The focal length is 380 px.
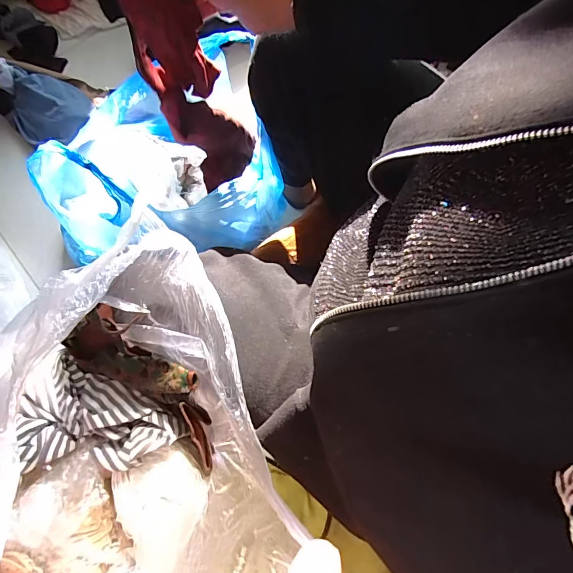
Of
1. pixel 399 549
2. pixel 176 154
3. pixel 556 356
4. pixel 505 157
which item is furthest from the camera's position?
pixel 176 154

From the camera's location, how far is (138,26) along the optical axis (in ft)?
1.429

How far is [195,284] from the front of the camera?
312 millimetres

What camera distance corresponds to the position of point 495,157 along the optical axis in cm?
21.4

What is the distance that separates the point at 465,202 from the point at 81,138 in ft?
2.393

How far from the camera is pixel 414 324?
0.202m

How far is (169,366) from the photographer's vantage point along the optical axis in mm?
347

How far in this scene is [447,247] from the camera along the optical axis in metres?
0.220

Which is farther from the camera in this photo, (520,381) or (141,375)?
(141,375)

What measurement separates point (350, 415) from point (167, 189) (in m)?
0.684

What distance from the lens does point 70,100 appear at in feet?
2.881

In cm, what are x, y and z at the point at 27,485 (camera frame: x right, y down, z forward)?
(-24.8, 18.9, 34.6)

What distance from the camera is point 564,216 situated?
18.1 cm

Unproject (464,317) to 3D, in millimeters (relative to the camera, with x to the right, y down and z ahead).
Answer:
(79, 13, 187)

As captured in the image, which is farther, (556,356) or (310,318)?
(310,318)

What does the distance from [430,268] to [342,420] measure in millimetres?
99

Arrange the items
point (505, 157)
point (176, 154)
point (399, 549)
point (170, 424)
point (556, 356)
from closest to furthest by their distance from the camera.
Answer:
point (556, 356) → point (399, 549) → point (505, 157) → point (170, 424) → point (176, 154)

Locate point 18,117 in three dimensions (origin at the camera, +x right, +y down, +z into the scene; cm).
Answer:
(-64.7, -40.7, 81.7)

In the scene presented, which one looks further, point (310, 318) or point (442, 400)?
point (310, 318)

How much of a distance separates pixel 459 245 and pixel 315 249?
283 millimetres

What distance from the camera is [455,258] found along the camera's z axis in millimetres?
214

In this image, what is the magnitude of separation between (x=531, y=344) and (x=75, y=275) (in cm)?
26.2

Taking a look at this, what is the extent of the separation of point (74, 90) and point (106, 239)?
0.575 metres
